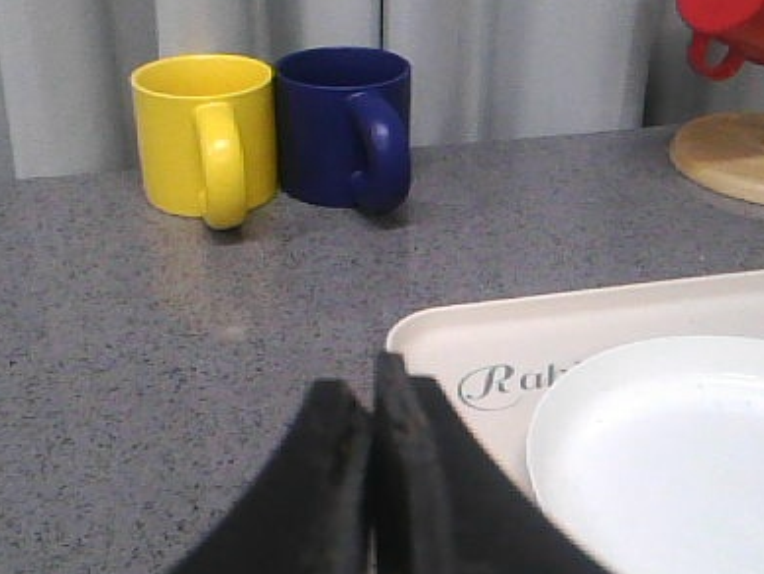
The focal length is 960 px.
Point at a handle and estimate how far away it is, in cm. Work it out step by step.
Position in the image: (217, 126)
Edge pixels: (216, 102), (227, 227)
Apparent span = √((227 - 216)² + (227 - 102)²) = 125 px
Real span ≈ 7.4 cm
Distance = focal length × real span / apparent span = 960 × 7.4 / 125 = 56.8 cm
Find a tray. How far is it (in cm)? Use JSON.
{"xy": [495, 354], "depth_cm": 46.4}
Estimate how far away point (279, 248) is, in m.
0.566
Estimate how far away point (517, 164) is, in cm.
67.5
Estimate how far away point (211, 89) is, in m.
0.635
